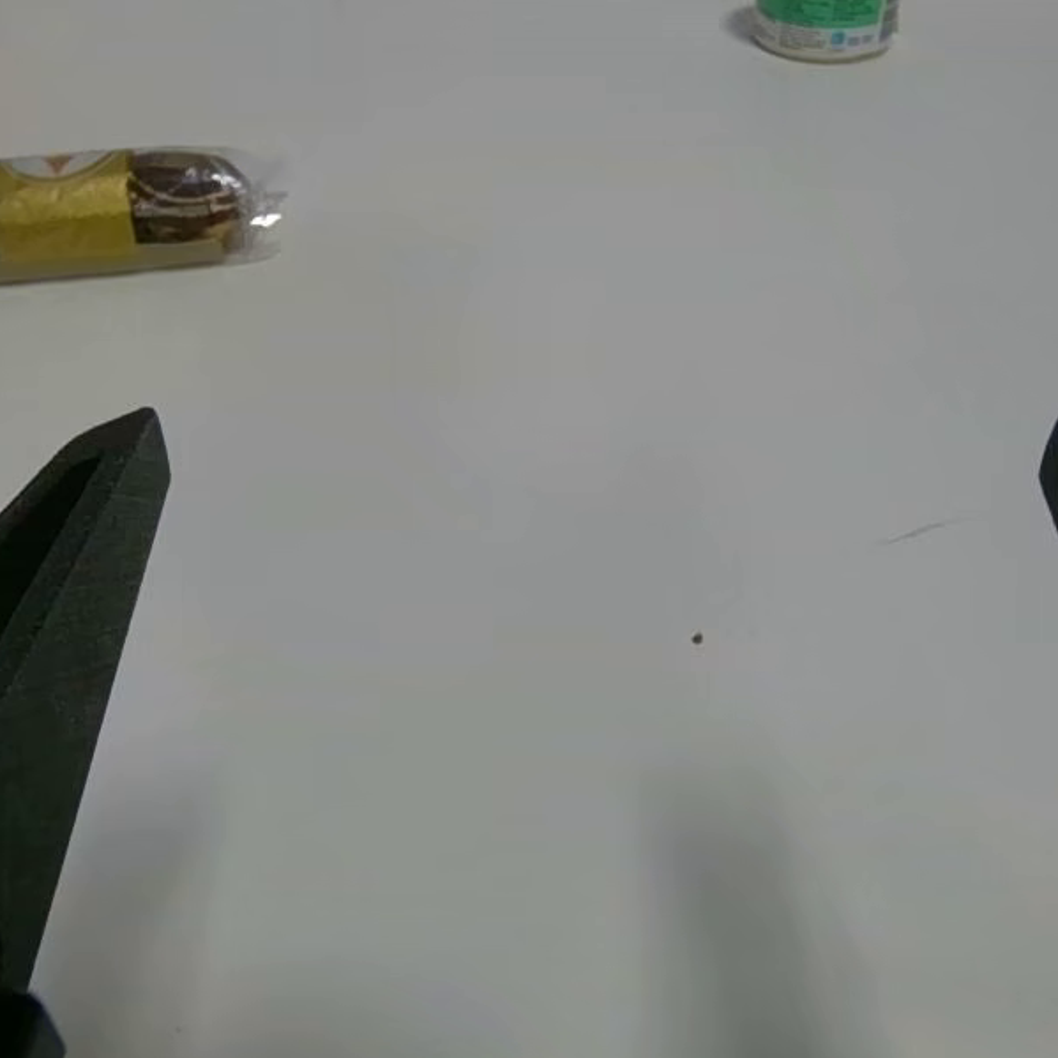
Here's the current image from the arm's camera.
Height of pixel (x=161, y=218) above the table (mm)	19
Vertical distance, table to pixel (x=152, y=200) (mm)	24
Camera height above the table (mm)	188
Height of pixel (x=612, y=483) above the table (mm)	0
